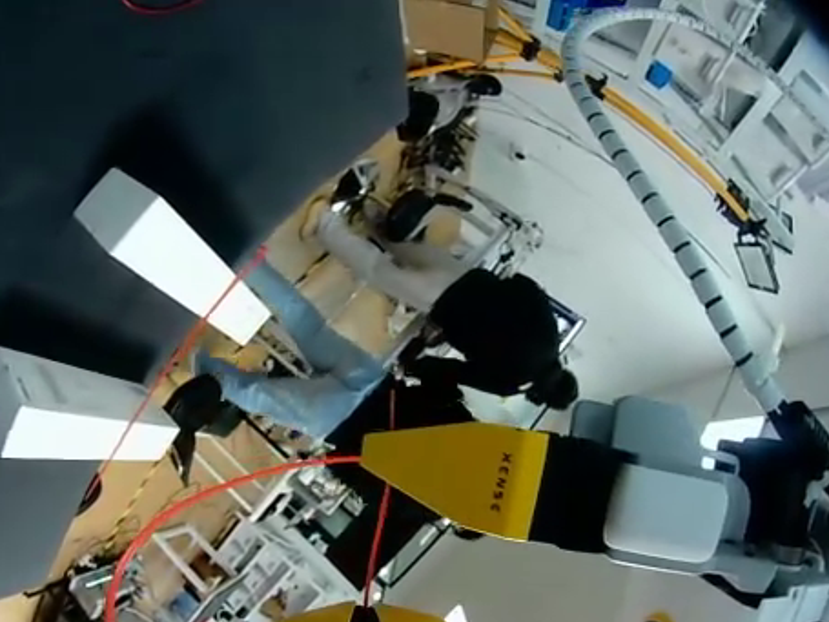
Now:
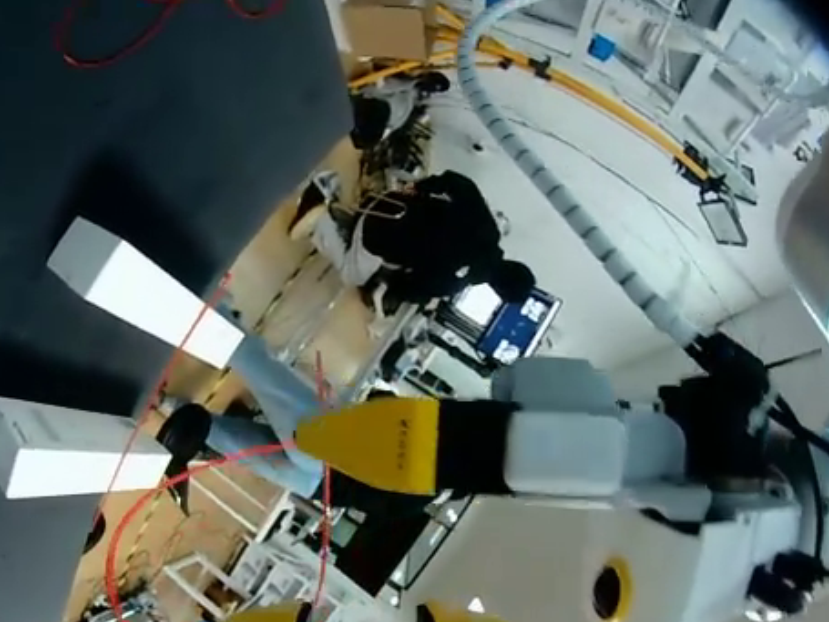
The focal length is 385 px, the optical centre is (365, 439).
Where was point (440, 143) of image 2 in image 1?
[483, 146]
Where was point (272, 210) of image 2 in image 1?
[312, 191]
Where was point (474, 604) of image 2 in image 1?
[455, 612]
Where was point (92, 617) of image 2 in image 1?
[74, 576]
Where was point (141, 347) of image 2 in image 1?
[160, 311]
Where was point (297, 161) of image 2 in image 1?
[344, 146]
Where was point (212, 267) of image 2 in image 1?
[246, 239]
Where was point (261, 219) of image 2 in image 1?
[300, 198]
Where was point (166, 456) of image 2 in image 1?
[174, 429]
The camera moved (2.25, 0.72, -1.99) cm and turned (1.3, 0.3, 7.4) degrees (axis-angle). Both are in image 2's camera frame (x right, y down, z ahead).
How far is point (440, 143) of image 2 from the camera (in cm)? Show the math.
Same point in image 1: (483, 146)
Lens distortion: too large to triangulate
Estimated depth ~ 221.6 cm
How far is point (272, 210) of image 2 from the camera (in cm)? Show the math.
Same point in image 1: (312, 191)
Lens distortion: too large to triangulate
Estimated depth ~ 53.9 cm
